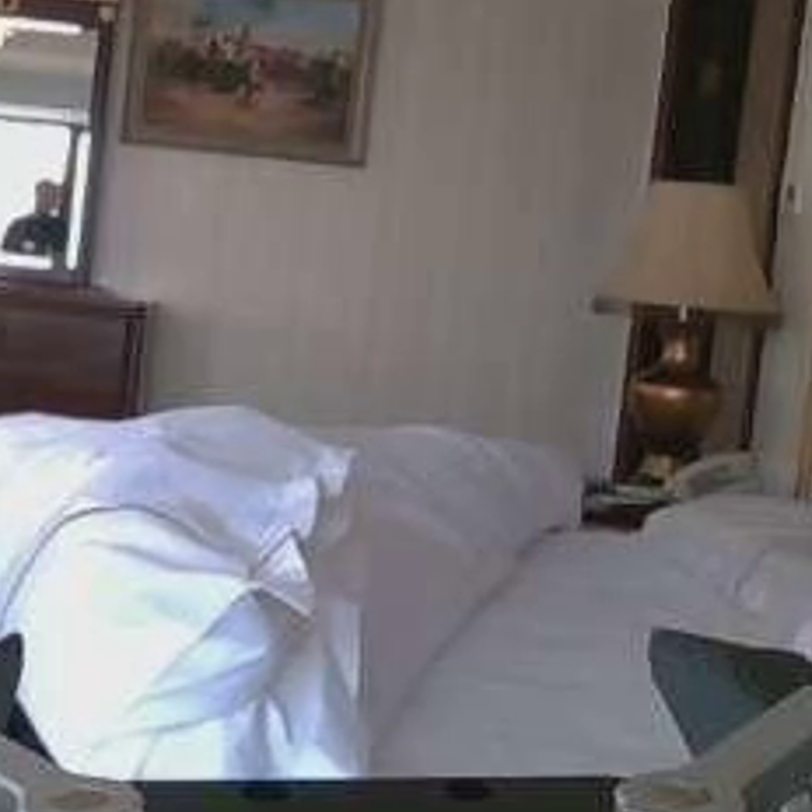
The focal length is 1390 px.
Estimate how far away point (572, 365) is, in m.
4.478
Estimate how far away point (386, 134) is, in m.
4.445
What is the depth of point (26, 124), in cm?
440.8
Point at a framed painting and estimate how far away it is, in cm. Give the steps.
Pixel: (246, 61)
Edge pixels: (130, 50), (371, 74)
Span in pixels = √((371 - 130)² + (74 - 50)²) = 242 px
Actual span ≈ 77.2 cm
Distance = focal length × actual span / span in pixels = 1390 × 77.2 / 242 = 443.4 cm
